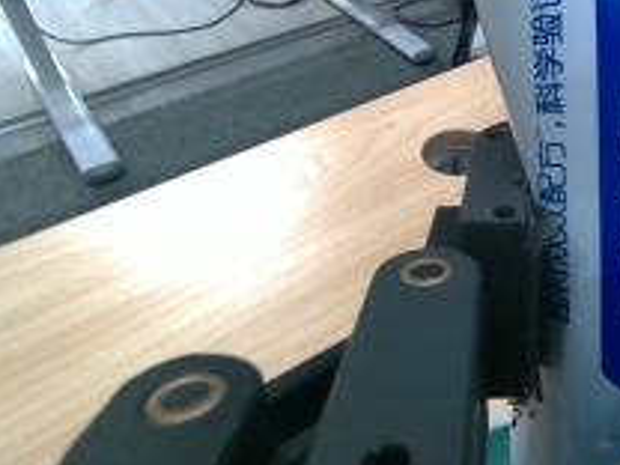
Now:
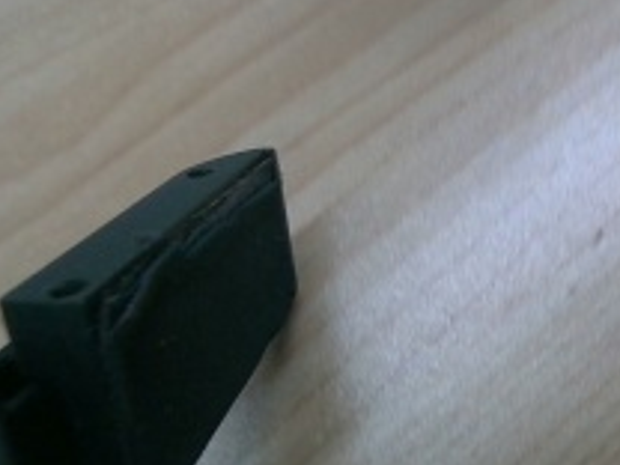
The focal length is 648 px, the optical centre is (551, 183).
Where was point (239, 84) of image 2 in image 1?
out of view
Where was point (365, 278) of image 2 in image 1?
out of view
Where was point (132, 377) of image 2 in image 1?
on the gripper
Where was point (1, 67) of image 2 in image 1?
out of view
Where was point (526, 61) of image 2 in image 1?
out of view
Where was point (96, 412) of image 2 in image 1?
on the gripper
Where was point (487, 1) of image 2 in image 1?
out of view
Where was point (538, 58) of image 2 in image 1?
out of view
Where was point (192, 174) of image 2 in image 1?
on the gripper
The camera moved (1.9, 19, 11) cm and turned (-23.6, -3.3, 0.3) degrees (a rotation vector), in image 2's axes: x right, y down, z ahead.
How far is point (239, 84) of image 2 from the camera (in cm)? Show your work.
Match in image 1: out of view, so can't triangulate
Estimated depth ≈ 11.2 cm
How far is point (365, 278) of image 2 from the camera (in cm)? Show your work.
Match in image 1: out of view, so can't triangulate
Estimated depth ≈ 9.9 cm
